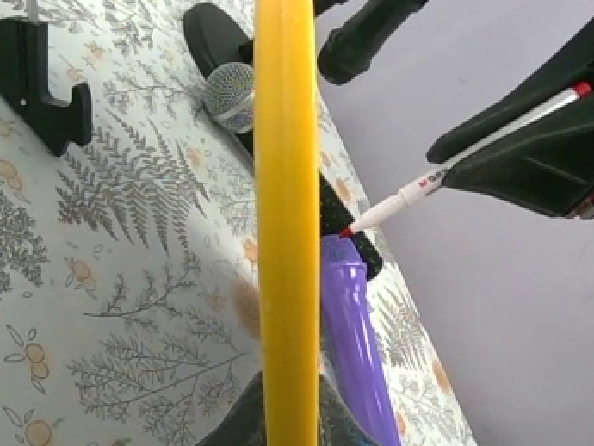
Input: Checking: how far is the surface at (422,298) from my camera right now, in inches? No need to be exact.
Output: 33 in
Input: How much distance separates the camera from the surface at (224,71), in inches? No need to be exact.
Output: 21 in
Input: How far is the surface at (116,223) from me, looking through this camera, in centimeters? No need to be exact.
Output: 38 cm
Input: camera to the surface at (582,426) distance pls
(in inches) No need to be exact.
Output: 30 in
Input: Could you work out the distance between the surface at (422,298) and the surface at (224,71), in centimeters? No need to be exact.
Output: 42 cm
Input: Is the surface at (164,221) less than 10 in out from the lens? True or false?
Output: false
